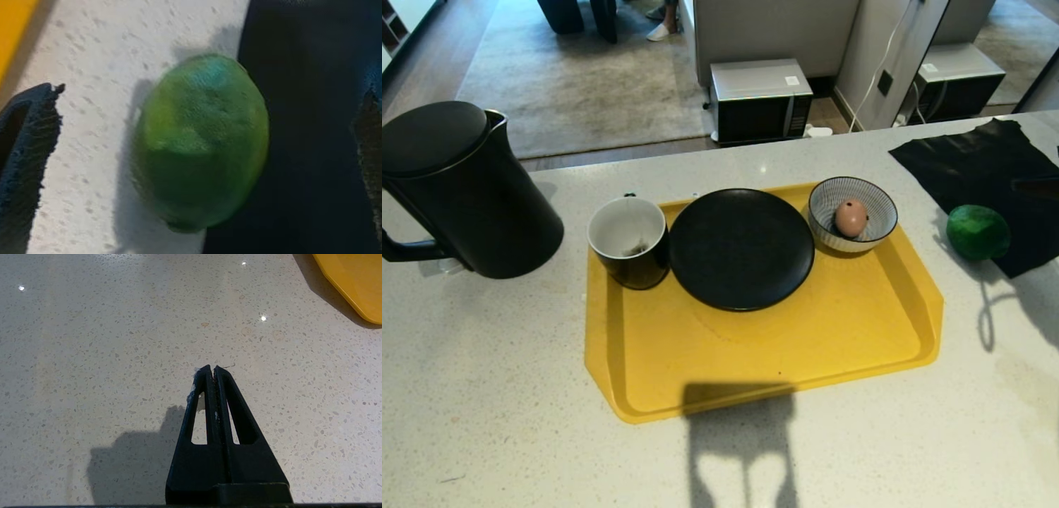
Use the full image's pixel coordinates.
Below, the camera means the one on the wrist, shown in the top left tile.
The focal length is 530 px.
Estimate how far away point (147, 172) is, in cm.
22.6
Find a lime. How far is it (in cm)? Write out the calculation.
Position in the image: (201, 141)
Opposite edges: (143, 199), (256, 85)
Span in the image = sqrt((256 - 143)^2 + (199 - 85)^2) = 161 px
Real span: about 6.8 cm
Depth = focal length * real span / span in the image = 530 * 6.8 / 161 = 22.4 cm
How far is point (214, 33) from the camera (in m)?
0.274
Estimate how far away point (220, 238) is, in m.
0.263
